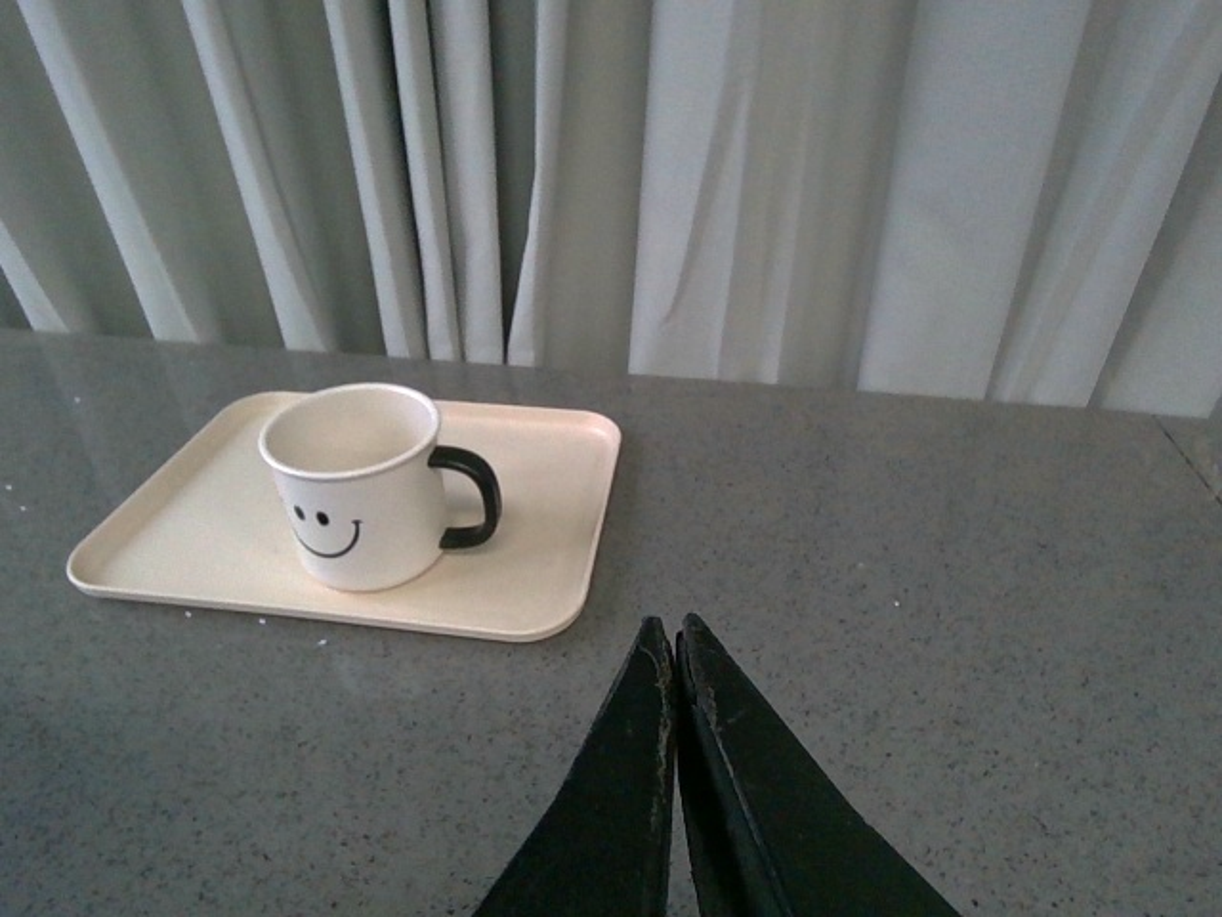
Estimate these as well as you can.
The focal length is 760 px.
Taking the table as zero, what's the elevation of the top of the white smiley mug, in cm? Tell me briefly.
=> Its top is 9.1 centimetres up.
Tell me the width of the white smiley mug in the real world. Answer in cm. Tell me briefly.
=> About 9.7 centimetres across.
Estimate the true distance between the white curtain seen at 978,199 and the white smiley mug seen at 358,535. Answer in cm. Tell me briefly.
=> Roughly 45.3 centimetres.
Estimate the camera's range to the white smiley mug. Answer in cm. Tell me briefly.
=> Maybe 40.0 centimetres.
